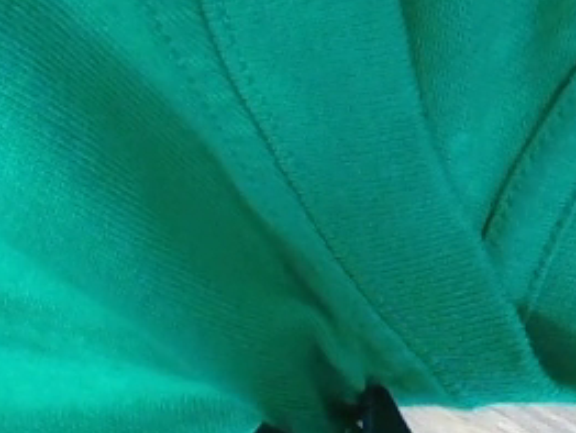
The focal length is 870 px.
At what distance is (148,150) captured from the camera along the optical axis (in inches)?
4.29

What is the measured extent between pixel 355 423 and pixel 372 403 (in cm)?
1.2

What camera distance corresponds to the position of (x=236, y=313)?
0.12 m

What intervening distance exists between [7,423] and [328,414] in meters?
0.05

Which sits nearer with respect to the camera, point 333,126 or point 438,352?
point 333,126

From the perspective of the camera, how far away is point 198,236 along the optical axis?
117 millimetres

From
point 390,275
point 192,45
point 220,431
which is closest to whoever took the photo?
point 192,45

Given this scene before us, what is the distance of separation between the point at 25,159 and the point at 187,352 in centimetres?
3.9

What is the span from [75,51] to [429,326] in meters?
0.06

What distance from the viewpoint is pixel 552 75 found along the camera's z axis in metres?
0.10

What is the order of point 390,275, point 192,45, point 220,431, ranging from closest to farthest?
point 192,45, point 390,275, point 220,431

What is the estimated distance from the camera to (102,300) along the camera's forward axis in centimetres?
12.1

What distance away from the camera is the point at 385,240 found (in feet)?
0.39

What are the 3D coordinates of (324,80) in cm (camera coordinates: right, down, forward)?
(0.4, -1.6, 10.4)

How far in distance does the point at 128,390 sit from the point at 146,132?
0.161 ft

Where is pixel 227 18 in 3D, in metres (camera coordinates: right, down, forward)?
(-0.006, -0.021, 0.098)

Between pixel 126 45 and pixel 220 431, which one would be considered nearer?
pixel 126 45

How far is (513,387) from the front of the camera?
0.453 ft

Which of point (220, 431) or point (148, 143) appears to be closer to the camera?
point (148, 143)

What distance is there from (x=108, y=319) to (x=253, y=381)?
24 millimetres

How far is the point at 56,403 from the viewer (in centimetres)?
14.1

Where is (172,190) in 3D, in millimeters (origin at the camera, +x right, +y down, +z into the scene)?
(-14, -3, 113)

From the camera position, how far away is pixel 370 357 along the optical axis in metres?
0.13
